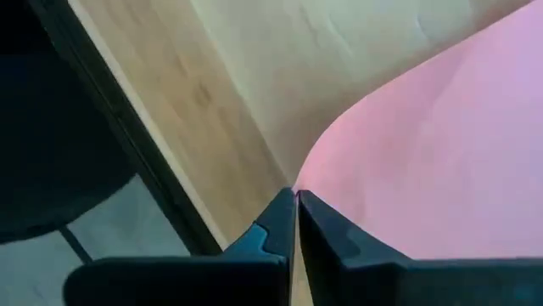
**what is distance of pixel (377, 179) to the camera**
roughly 11.3 cm

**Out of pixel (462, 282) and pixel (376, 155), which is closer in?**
pixel (462, 282)

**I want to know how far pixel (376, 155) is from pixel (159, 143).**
roughly 9.9 cm

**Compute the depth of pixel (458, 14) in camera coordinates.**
roughly 9.0 cm

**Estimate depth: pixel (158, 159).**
roughly 13.8 cm

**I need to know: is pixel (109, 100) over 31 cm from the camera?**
no

